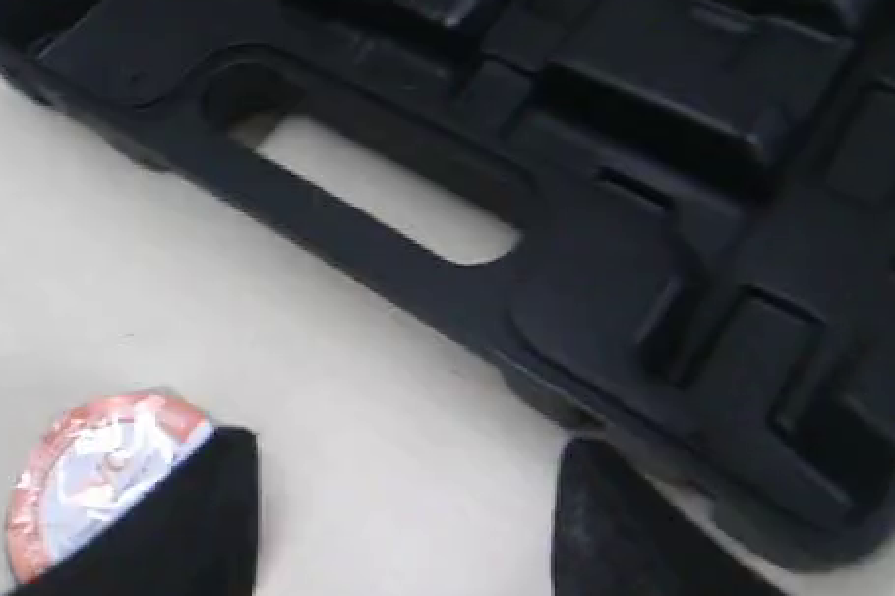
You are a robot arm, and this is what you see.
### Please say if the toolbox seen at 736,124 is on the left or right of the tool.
It's right for the toolbox seen at 736,124.

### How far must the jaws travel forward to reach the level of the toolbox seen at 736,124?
I'd say 13.2 cm.

